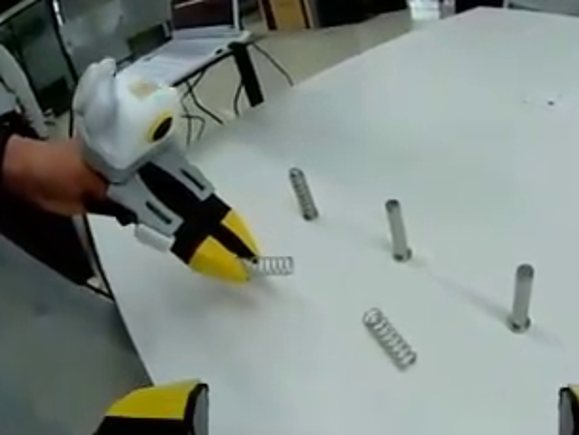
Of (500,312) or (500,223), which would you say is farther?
(500,223)

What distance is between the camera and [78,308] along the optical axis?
37.3cm

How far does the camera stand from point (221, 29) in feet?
2.122

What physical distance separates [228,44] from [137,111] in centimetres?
40.6

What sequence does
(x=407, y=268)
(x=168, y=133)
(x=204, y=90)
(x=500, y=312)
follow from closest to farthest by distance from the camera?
(x=500, y=312), (x=168, y=133), (x=407, y=268), (x=204, y=90)

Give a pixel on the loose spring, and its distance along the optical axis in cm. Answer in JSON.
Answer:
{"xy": [392, 337], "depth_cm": 27.0}

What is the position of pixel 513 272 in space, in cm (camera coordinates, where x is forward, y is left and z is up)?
(27.9, -17.4, -4.4)

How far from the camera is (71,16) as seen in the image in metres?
5.094

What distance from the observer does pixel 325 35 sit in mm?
4402

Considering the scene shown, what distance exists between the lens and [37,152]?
289 millimetres

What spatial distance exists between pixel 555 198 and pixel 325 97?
454mm

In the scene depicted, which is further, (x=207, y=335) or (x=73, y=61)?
(x=73, y=61)

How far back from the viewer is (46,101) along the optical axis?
17.485ft

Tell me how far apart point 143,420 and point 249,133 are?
0.612m

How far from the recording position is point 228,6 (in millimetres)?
602

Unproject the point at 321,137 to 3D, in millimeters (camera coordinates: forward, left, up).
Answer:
(563, -44, 113)

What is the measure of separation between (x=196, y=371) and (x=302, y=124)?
42.6 centimetres

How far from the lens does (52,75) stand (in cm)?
529.7
